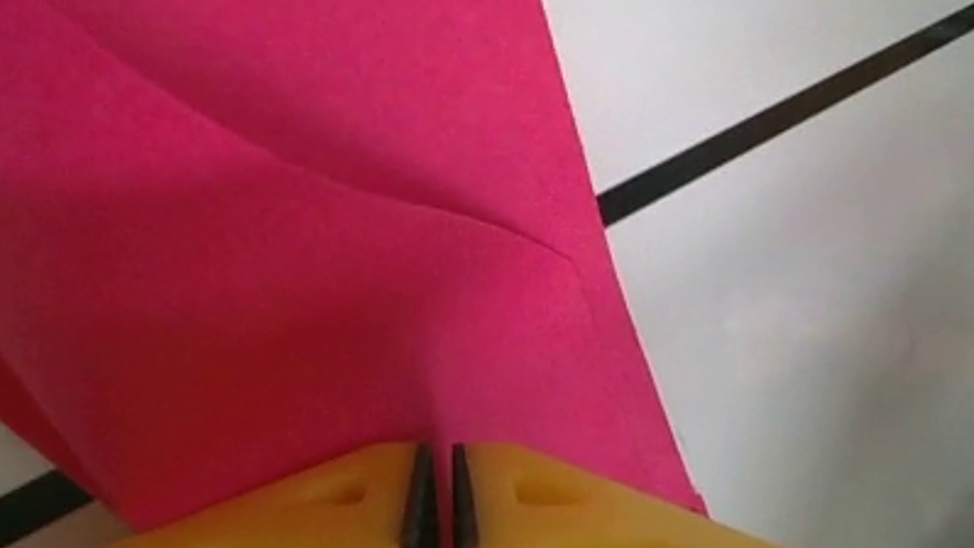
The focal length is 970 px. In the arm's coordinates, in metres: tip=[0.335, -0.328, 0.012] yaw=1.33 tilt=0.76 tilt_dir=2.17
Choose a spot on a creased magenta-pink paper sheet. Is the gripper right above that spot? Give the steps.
Creased magenta-pink paper sheet: pixel (123, 47)
Where the gripper would land: (420, 476)
Gap right in the image: about -0.031 m
Gap up in the image: about 0.040 m
Image right, in the arm's axes = (cos(yaw), sin(yaw)) = (cos(1.33), sin(1.33)) = (0.238, 0.971)
Image up, in the arm's axes = (-sin(yaw), cos(yaw)) = (-0.971, 0.238)
Move = gap right * image right + gap up * image up = -0.031 * (0.238, 0.971) + 0.040 * (-0.971, 0.238) = (-0.046, -0.021) m
New position = tip + move = (0.335, -0.328) + (-0.046, -0.021) = (0.289, -0.349) m
Distance to move = sqrt((-0.046)^2 + (-0.021)^2) = 0.051 m
Lined up (within 0.02 m)? 0.051 >= 0.02, so no
